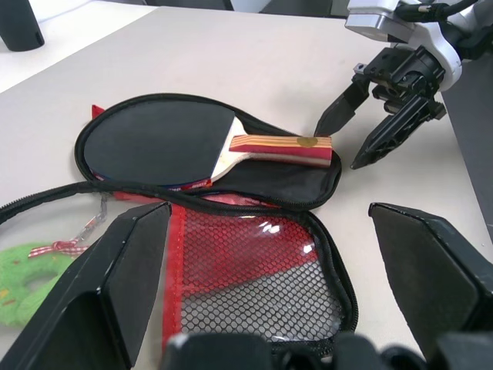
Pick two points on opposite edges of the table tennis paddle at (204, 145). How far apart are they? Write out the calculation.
Physical size: about 24.7 cm
Endpoints: (86, 142), (331, 149)
Size in pixels = sqrt((331 - 86)^2 + (149 - 142)^2) = 245 px
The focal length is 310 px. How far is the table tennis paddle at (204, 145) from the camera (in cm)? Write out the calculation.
Distance = focal length * physical size / size in pixels = 310 * 24.7 / 245 = 31.3 cm
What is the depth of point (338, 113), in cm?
30.4
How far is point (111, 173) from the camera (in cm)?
28.1
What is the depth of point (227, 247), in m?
0.219
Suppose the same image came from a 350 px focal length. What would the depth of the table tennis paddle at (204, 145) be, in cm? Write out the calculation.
Distance = focal length * physical size / size in pixels = 350 * 24.7 / 245 = 35.3 cm
